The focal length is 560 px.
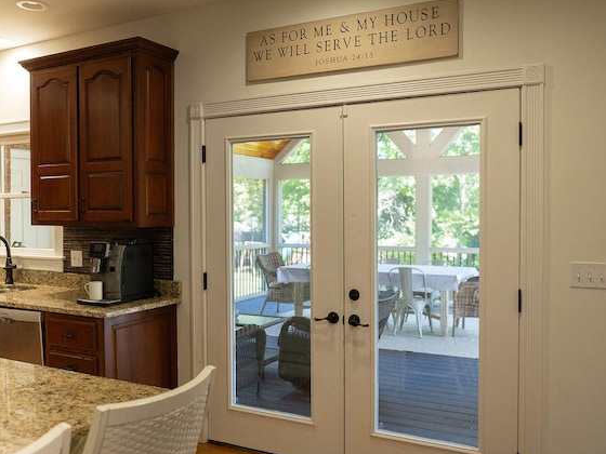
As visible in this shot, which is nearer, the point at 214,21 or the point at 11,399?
the point at 11,399

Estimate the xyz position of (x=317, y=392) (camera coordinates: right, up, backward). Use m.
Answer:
(0.08, -0.91, -3.06)

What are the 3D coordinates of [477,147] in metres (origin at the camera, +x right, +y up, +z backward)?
(0.84, 0.38, -2.71)

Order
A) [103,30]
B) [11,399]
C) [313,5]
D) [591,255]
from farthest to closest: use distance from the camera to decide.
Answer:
[103,30] → [313,5] → [591,255] → [11,399]

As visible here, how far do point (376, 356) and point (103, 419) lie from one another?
6.43ft

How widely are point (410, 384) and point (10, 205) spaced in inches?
135

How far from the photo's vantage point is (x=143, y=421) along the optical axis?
1.23m

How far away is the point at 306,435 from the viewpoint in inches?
122

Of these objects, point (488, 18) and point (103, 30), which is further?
point (103, 30)

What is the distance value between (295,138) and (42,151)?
68.1 inches

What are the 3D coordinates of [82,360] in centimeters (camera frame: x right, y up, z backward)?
(-124, -75, -313)

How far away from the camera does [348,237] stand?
297cm

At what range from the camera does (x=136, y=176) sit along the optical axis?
3.24 m

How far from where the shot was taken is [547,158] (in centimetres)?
257

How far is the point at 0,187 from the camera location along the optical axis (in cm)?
447

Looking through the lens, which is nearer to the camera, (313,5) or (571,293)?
(571,293)

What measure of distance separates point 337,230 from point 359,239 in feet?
0.45

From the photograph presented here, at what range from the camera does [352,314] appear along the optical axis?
9.77 ft

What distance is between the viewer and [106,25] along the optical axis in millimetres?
3761

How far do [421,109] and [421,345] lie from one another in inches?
46.9

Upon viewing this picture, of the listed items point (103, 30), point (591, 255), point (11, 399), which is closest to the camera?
point (11, 399)

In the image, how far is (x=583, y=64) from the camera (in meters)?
2.50

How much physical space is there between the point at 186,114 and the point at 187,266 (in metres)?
0.95
